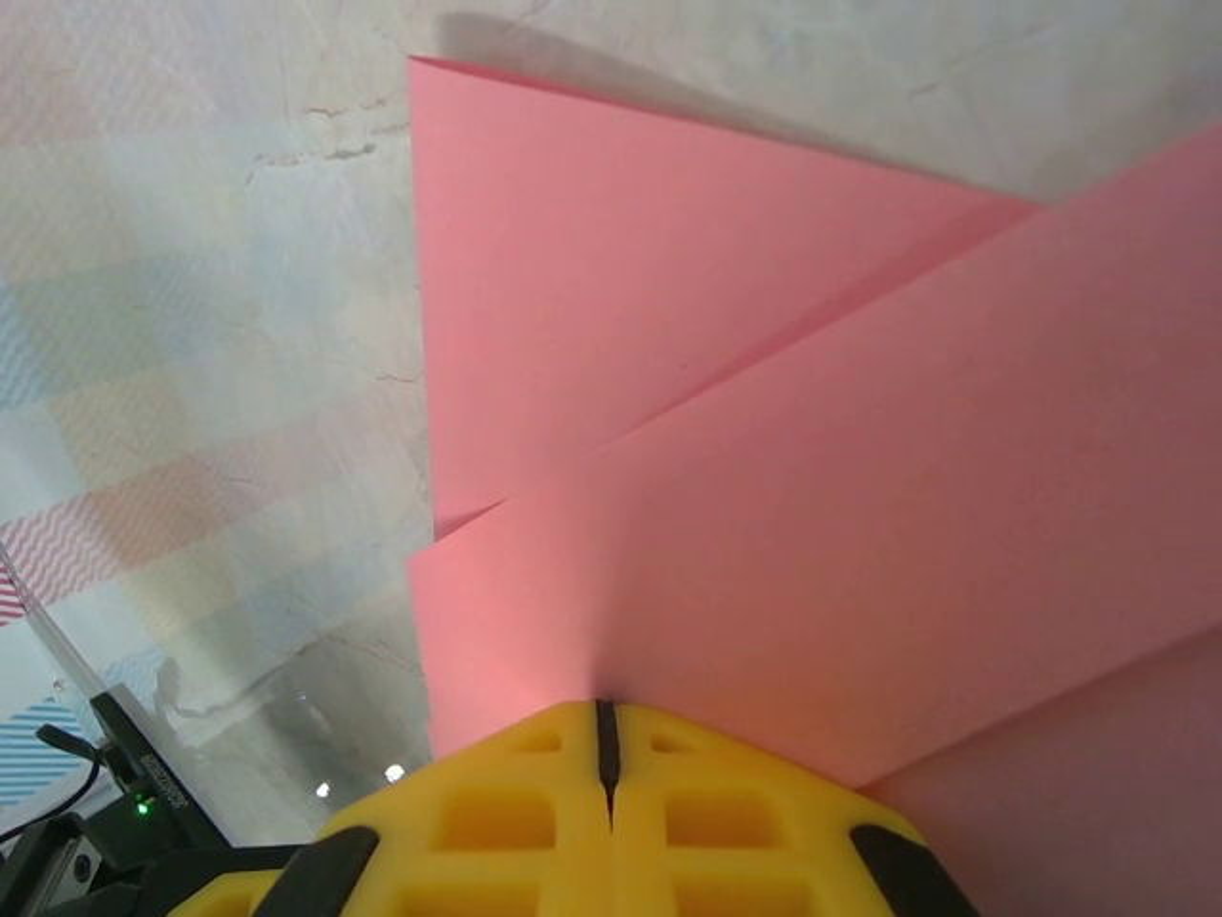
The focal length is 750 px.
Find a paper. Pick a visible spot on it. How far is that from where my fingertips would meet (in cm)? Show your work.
Where the fingertips would meet: pixel (614, 744), depth ≈ 9.3 cm
Paper: pixel (944, 514), depth ≈ 5.4 cm
Ahead = object depth − fingertip depth = 5.4 − 9.3 = -3.9 cm
Right of the fingertips ≈ 2.3 cm
Down from the fingertips ≈ -3.1 cm
Straight-line distance = √(ahead² + right² + down²) = √((-3.9)² + 2.3² + (-3.1)²) = 5.5 cm
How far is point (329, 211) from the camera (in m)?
0.09
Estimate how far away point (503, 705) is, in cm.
11.1
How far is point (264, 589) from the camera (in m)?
0.17
